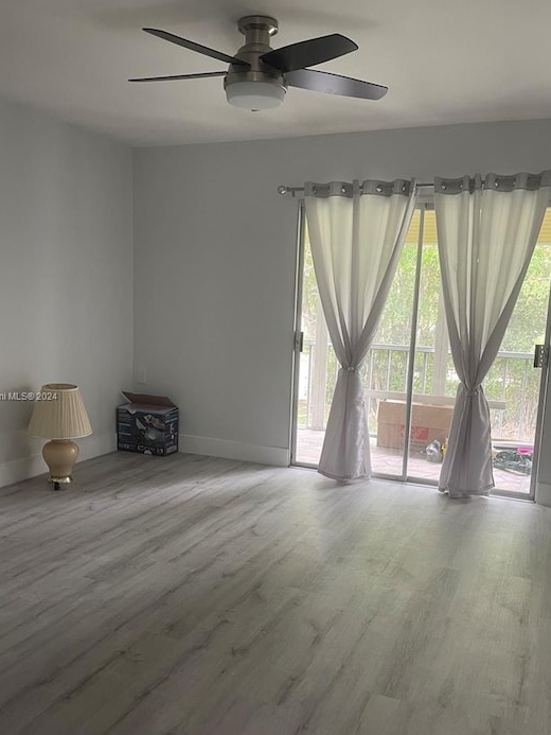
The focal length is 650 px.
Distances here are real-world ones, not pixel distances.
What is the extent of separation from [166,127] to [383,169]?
156 cm

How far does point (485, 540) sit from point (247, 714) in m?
2.09

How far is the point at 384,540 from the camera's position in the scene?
3.71 metres

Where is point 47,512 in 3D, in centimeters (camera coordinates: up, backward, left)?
(-90, -394, 141)

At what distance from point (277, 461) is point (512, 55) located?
3.25 metres

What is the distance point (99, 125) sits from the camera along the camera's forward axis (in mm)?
4697

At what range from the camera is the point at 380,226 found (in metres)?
4.69

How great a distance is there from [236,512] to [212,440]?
142 centimetres

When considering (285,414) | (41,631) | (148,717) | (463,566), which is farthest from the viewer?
(285,414)

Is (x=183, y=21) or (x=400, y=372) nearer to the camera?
(x=183, y=21)

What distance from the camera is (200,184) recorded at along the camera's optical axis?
5.27 m

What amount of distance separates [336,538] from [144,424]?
2.24m

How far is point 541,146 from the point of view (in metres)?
4.28

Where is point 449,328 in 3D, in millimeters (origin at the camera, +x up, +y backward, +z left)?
(266, -4507, -1196)

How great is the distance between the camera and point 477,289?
14.5 feet

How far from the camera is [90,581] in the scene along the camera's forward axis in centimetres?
305

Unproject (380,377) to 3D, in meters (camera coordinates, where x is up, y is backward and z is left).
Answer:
(-0.07, -4.90, -0.79)

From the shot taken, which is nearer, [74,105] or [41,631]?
[41,631]

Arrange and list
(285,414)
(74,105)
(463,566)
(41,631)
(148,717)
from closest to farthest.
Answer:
1. (148,717)
2. (41,631)
3. (463,566)
4. (74,105)
5. (285,414)

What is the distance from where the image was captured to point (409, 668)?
96.6 inches

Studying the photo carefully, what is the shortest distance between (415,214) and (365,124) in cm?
71

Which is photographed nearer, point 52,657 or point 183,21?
point 52,657

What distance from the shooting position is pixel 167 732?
2037mm
